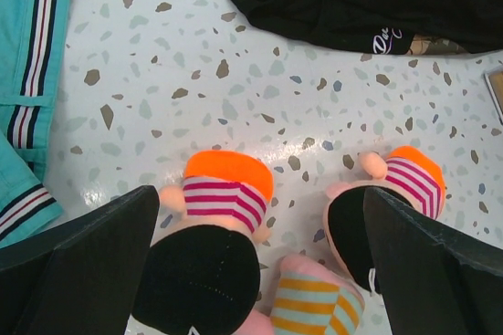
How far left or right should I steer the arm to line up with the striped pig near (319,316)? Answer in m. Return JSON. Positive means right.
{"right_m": 0.044}

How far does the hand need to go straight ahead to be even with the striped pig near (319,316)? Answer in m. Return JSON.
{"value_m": 0.009}

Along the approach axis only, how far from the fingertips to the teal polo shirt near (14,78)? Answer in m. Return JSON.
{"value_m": 0.187}

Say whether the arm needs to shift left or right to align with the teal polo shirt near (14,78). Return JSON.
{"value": "left"}

